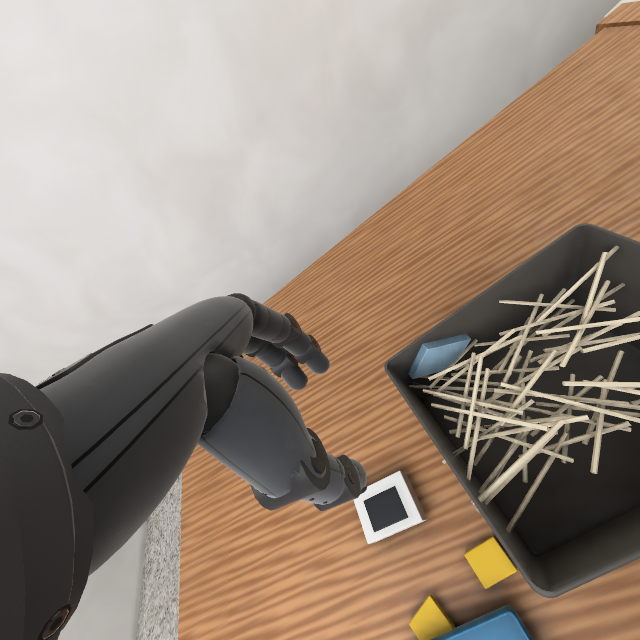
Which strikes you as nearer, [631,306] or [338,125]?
[631,306]

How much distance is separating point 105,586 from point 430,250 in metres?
2.387

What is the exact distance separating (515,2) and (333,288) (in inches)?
57.66

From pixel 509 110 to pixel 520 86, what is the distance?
83.3 cm

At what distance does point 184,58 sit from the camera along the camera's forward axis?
3.064 ft

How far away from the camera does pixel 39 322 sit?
1.362 meters

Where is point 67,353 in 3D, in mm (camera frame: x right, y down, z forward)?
(-1419, 188, 1524)

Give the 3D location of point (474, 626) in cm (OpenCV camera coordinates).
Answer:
(21.1, 41.8, 37.0)

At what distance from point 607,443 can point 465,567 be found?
28.8 cm

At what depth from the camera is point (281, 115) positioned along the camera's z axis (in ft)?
3.698

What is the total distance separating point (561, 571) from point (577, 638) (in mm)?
188

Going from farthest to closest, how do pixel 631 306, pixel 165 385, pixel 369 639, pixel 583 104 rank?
pixel 583 104 > pixel 369 639 > pixel 631 306 > pixel 165 385

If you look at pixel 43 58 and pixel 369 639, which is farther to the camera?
pixel 43 58

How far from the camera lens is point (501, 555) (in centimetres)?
40.5

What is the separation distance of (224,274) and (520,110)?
54.90 inches

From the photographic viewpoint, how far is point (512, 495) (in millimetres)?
433

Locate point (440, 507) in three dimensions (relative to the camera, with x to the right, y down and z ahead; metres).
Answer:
(0.212, 0.331, 0.478)

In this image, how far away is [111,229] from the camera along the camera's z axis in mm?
1198

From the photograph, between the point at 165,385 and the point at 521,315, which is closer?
the point at 165,385

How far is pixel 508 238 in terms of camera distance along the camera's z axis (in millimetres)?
652

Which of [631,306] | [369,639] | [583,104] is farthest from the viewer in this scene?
[583,104]

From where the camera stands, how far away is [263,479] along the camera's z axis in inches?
3.50

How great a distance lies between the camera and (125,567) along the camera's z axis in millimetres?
1634
